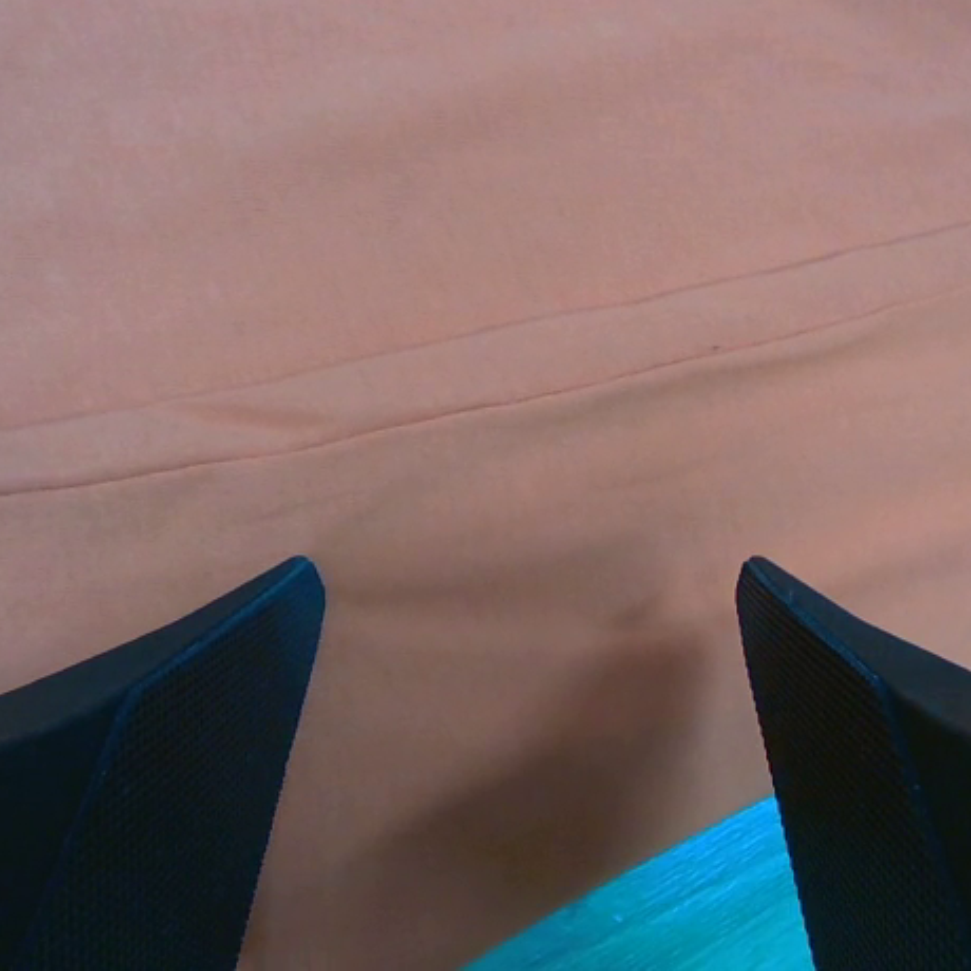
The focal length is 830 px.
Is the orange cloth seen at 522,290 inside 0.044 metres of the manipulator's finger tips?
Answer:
no
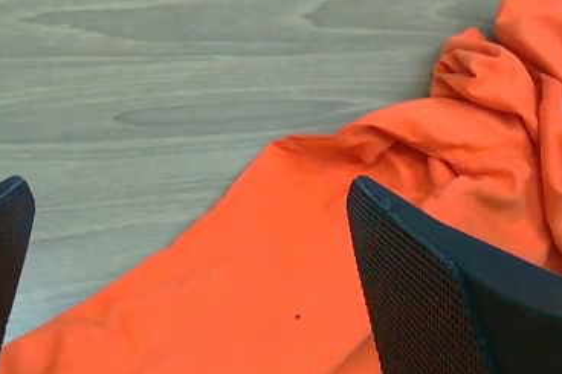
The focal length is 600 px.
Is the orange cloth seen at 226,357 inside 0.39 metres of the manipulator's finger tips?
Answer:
yes
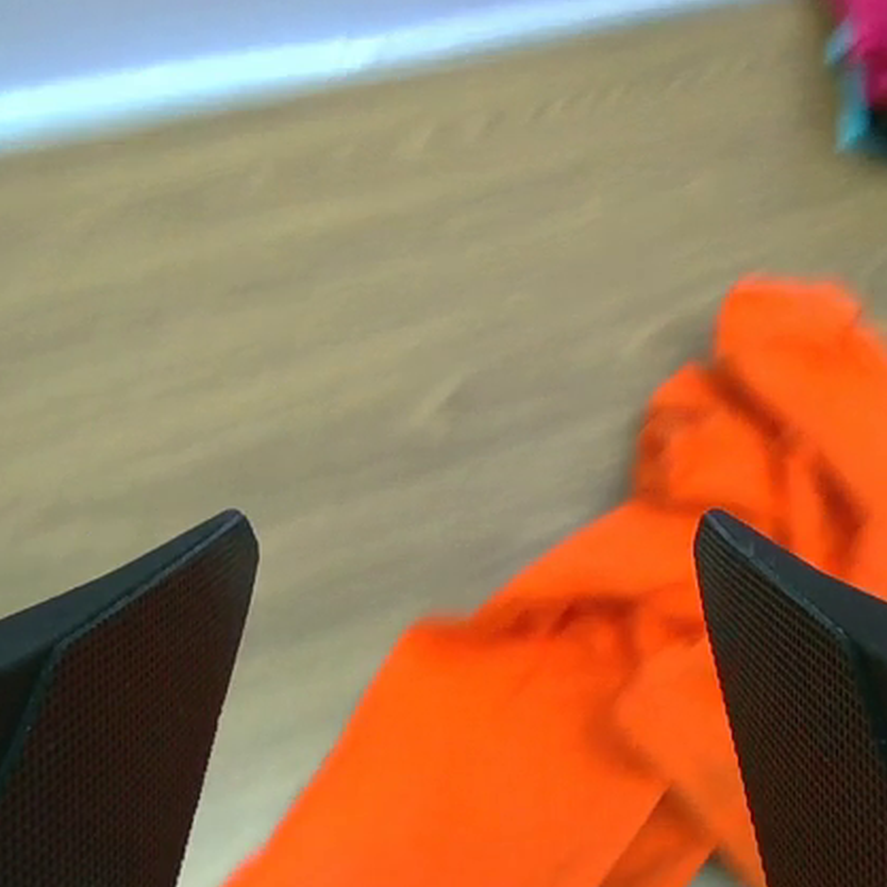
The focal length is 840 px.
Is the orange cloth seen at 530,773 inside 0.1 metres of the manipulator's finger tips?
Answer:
no
